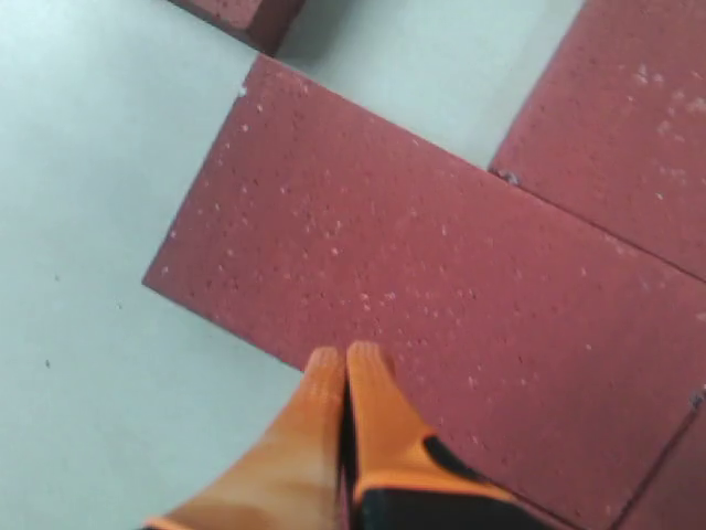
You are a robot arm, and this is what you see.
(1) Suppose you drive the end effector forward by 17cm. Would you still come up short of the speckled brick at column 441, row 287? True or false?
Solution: false
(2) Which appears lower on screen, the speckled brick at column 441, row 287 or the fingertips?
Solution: the fingertips
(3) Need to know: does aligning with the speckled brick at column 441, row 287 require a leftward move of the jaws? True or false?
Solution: false
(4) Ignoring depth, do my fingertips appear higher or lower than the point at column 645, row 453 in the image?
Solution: higher
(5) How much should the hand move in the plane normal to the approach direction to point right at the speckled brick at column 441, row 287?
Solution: right 4.1cm; down 3.0cm
